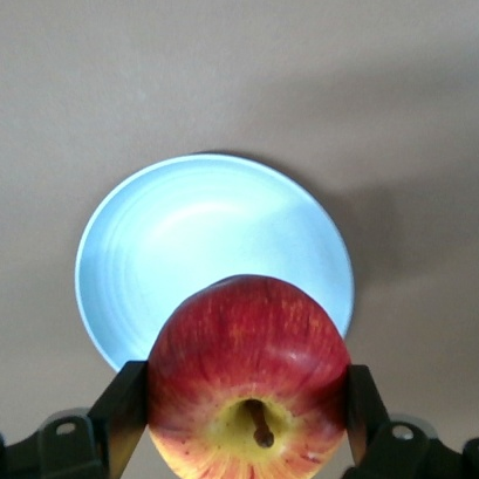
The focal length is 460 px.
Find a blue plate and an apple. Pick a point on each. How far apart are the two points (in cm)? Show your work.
Blue plate: pixel (178, 245), depth ≈ 33.9 cm
Apple: pixel (248, 382), depth ≈ 13.5 cm
Offset in the image plane ≈ 7.2 cm
Depth offset = 33.9 - 13.5 = 20.4 cm
Straight-line distance = sqrt(offset in the image plane^2 + depth offset^2) = sqrt(7.2^2 + 20.4^2) = 21.6 cm
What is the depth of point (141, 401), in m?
0.146
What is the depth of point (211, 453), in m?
0.141
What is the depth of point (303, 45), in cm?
30.4
